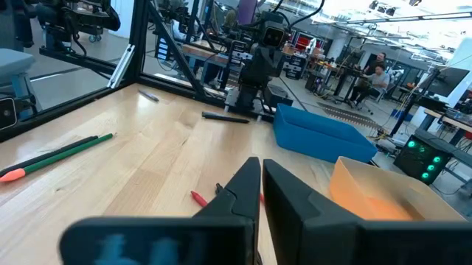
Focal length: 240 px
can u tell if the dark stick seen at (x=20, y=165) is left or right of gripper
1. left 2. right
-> 1
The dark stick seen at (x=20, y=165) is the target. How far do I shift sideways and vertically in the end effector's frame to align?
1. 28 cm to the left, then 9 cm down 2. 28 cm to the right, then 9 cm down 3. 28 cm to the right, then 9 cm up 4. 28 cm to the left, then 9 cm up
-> 1
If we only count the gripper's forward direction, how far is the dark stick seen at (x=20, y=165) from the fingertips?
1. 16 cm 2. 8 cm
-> 1
